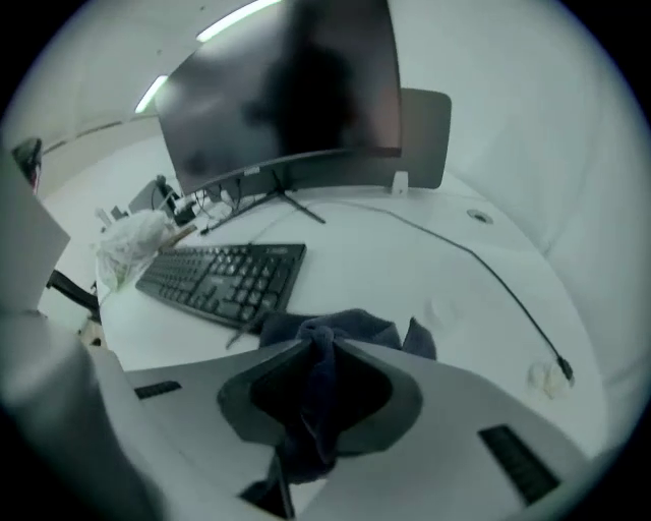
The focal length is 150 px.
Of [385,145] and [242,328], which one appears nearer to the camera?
[242,328]

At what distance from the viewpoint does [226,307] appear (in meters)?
0.157

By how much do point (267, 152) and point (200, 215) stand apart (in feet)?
1.453

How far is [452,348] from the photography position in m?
0.108

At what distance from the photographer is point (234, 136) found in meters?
0.249

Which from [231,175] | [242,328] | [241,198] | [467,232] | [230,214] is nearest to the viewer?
[242,328]

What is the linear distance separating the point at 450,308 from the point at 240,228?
397 millimetres

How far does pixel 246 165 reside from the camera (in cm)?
29.0

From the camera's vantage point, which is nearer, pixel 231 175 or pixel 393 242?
pixel 393 242

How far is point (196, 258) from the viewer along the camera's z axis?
0.761ft

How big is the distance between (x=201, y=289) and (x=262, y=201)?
0.296 meters

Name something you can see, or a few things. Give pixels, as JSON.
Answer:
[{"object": "cloth", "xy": [341, 329]}]

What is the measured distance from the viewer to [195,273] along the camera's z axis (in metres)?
0.205

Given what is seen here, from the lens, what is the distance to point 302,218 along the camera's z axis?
30.2 centimetres

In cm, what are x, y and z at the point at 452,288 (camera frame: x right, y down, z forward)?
(14.7, 2.9, 14.9)

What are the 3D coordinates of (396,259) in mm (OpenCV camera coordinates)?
(92, -4, 191)

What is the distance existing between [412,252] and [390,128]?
210mm

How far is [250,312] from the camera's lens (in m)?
0.150
